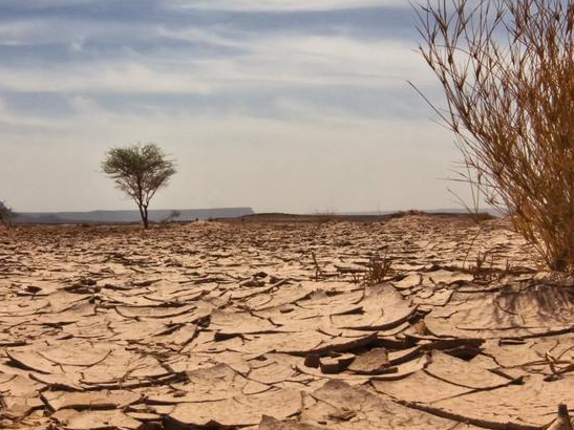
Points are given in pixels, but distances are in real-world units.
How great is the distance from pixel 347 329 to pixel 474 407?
0.97 meters

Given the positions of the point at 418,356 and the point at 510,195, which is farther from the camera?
the point at 510,195

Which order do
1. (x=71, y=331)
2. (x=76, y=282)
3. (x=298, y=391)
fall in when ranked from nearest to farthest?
(x=298, y=391), (x=71, y=331), (x=76, y=282)

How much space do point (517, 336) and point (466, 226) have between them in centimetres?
791

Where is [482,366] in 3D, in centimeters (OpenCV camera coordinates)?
(71, 57, 264)

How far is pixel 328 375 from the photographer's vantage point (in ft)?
8.72

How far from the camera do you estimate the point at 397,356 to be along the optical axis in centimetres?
277

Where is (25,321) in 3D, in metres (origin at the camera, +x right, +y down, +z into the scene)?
(-1.50, 0.61, 3.74)

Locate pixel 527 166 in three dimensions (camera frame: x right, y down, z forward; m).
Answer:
(1.19, -0.23, 3.69)

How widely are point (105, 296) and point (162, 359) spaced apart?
1.61 meters

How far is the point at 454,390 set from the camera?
7.89 ft

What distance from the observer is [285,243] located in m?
8.69

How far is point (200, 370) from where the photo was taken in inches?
108

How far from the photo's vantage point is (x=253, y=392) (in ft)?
8.12

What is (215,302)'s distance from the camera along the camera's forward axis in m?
4.03

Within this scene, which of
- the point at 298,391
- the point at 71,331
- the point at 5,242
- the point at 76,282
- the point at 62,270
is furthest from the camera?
the point at 5,242

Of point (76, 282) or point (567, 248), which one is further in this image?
point (76, 282)

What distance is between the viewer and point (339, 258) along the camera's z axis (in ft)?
20.0

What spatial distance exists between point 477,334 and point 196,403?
128cm

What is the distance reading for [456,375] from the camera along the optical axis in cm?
254

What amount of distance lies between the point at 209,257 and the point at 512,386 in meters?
4.68

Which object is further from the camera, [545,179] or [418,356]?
[545,179]

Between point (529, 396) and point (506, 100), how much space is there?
1798 millimetres
